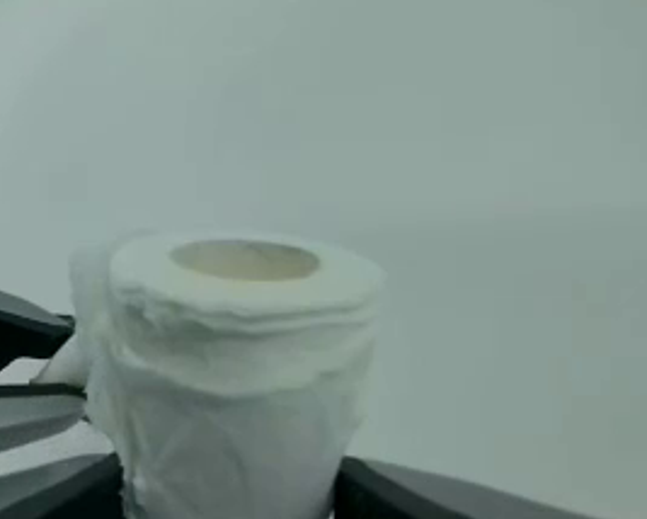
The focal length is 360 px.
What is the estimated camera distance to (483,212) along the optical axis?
317 millimetres

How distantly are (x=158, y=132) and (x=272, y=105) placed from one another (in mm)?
151

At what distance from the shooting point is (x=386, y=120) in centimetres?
35.2

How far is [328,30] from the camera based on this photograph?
15.14 inches

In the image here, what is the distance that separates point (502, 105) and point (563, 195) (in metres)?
0.098

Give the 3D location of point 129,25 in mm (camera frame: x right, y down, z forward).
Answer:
(-287, -381, 473)

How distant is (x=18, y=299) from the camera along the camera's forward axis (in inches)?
6.82

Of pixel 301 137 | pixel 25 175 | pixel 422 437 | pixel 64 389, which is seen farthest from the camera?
pixel 25 175

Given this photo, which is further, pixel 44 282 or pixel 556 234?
pixel 44 282

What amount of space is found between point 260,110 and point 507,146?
0.814 ft

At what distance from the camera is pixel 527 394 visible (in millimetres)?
281

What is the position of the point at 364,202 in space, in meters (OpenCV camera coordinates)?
(0.038, -0.052, 0.341)

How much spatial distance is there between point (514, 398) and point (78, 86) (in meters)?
0.698

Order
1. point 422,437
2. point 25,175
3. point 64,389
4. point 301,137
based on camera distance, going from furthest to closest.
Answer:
point 25,175 > point 301,137 > point 422,437 > point 64,389

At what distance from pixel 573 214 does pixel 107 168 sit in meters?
0.516

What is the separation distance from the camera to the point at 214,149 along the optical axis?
0.387m

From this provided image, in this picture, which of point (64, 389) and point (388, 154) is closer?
point (64, 389)

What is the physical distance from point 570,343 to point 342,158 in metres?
0.255

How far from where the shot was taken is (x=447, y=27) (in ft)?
1.168

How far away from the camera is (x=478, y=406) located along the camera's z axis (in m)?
0.288

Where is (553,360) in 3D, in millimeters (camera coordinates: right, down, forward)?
(190, 78, 282)

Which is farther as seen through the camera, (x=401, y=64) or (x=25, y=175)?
(x=25, y=175)

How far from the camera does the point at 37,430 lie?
136mm
